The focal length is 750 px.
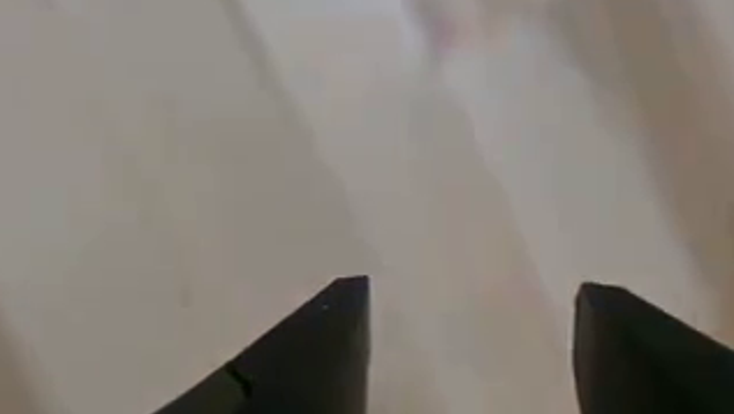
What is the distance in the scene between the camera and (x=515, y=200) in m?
0.219

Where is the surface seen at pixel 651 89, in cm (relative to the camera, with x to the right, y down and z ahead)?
(8.7, -3.6, 22.3)

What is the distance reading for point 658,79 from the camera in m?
0.224

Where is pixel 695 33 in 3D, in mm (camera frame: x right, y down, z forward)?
(102, -53, 225)

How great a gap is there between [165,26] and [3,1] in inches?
1.59

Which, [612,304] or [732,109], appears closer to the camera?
[612,304]

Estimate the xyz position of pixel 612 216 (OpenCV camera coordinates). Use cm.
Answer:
(7.4, 0.3, 22.4)

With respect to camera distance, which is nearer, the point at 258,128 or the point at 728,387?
the point at 728,387

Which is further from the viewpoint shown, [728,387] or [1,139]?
[1,139]

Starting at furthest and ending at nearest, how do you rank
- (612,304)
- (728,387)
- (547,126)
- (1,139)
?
(547,126)
(1,139)
(612,304)
(728,387)

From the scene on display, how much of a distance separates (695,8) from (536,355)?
0.117 metres

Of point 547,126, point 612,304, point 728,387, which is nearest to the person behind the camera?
point 728,387

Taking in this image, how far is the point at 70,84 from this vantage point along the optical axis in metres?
0.198

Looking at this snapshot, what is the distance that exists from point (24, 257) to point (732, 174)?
206mm

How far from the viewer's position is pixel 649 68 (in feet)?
0.732

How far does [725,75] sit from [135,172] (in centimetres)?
17.8

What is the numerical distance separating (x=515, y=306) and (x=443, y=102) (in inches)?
2.49

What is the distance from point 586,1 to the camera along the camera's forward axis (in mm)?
219

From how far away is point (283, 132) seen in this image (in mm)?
207

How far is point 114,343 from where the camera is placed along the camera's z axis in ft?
0.667

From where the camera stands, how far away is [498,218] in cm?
21.8

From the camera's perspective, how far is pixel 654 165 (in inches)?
8.85

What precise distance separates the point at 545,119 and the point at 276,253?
3.42 inches
